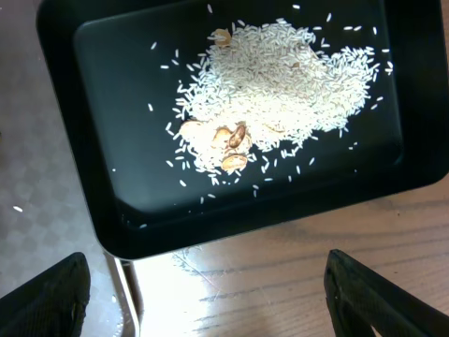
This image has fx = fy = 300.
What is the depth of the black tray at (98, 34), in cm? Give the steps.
Real size ≈ 28.1 cm
Opposite edges: (68, 131), (448, 89)
Apparent size = √((448 - 68)² + (131 - 89)²) = 382 px
Distance from the camera = focal length · real size / apparent size = 300 · 28.1 / 382 = 22.1 cm
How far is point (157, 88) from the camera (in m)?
0.239
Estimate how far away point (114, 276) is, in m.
0.253
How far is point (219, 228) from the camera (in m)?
0.232
